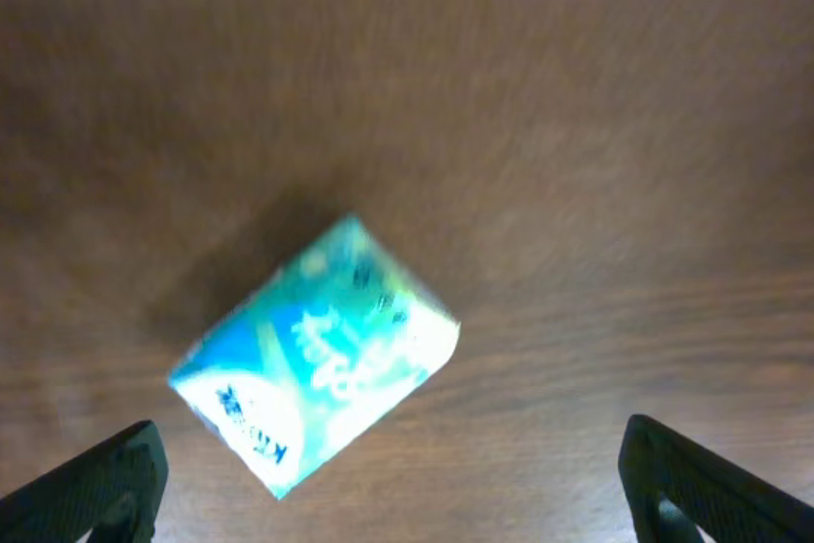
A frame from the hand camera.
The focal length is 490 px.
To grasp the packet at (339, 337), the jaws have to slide left.
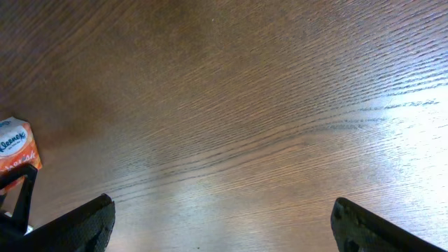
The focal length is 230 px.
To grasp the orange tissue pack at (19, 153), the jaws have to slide left.
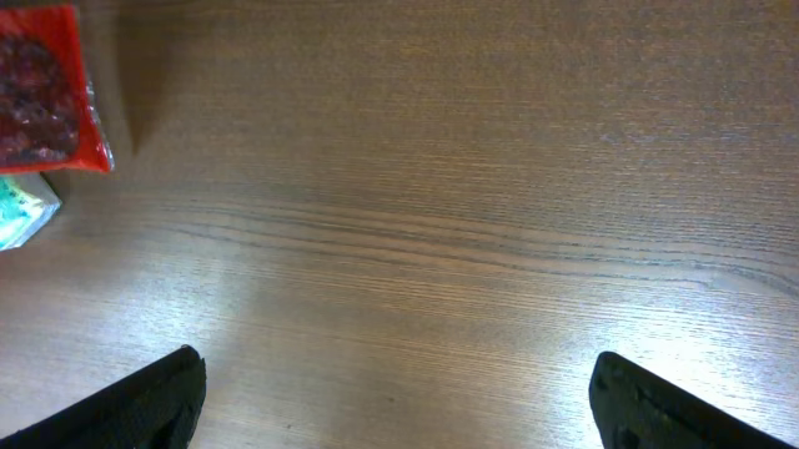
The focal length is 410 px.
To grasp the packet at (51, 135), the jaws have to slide left.
